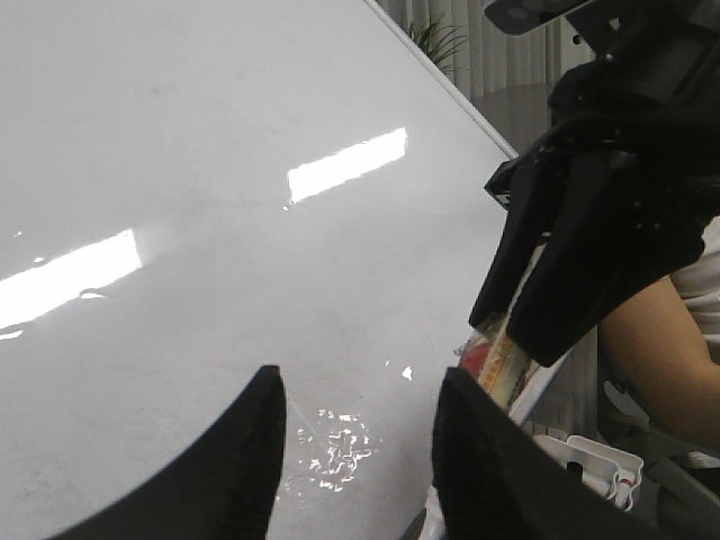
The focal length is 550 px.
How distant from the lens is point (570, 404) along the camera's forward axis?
0.706 meters

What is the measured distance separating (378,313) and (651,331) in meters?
0.422

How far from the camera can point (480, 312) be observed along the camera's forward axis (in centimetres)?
21.3

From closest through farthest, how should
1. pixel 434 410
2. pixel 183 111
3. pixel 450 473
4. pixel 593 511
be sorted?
pixel 593 511 → pixel 450 473 → pixel 434 410 → pixel 183 111

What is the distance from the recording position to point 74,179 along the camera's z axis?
1.029 feet

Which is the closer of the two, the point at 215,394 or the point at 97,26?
the point at 215,394

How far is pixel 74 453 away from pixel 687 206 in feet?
0.842

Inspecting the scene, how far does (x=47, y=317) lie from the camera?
26.3cm

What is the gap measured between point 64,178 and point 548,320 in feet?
0.871

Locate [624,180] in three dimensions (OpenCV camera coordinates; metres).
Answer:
(0.088, -0.022, 0.187)

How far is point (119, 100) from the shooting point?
0.364 meters

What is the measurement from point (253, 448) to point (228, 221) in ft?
0.926

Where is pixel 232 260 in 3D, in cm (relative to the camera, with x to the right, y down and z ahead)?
(-7.8, 0.8, 33.8)

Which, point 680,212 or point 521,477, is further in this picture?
point 680,212

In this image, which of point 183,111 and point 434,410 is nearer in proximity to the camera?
point 434,410

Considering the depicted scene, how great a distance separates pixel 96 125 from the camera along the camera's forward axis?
0.343 metres

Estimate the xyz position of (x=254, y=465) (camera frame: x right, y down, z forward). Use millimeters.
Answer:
(-16, 33, 85)

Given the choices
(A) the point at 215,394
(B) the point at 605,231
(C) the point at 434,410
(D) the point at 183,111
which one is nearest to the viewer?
(B) the point at 605,231

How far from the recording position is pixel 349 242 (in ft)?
1.325

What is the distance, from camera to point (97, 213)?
12.14 inches

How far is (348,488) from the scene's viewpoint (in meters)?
0.294

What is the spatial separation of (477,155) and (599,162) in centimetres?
39.5

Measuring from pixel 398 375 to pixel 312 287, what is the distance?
79 millimetres
